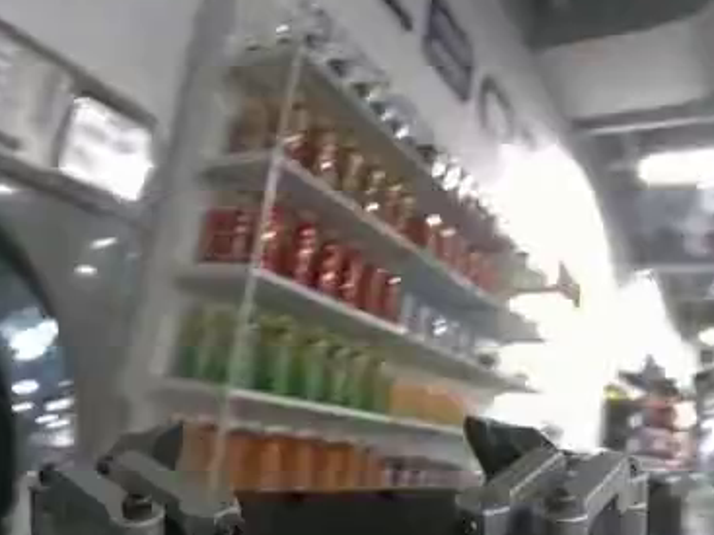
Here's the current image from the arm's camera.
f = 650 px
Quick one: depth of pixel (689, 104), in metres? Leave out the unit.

5.69

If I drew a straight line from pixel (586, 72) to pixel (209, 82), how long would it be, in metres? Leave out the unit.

4.00

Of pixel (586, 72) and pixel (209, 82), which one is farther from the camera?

pixel (586, 72)

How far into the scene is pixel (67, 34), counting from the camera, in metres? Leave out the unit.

1.61

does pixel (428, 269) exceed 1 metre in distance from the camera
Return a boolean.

true

